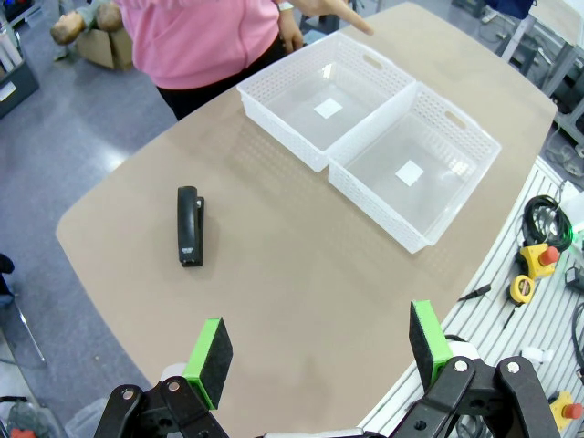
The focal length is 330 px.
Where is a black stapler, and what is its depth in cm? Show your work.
Location: (189, 204)
Endpoints: (190, 186), (190, 265)
Size in the image = 265 - 186 = 79 px
Physical size ≈ 11.9 cm
Depth = focal length × physical size / size in the image = 330 × 11.9 / 79 = 49.7 cm
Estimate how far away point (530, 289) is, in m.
0.599
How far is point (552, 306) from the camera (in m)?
0.632
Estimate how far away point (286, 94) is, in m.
0.649
